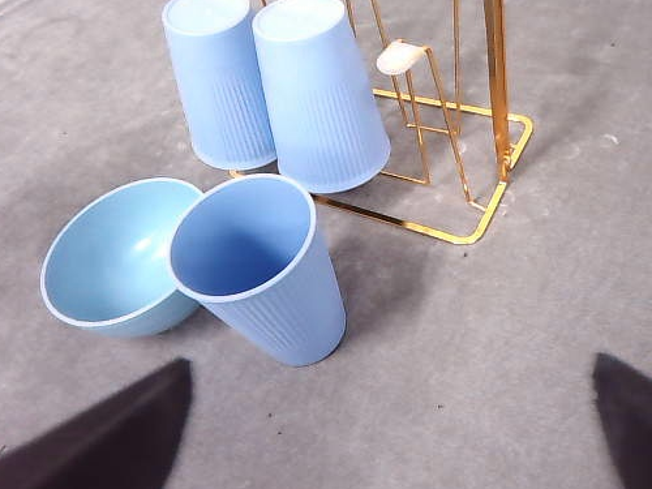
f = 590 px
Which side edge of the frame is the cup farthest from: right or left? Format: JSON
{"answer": "right"}
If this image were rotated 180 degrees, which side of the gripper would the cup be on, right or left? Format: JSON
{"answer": "right"}
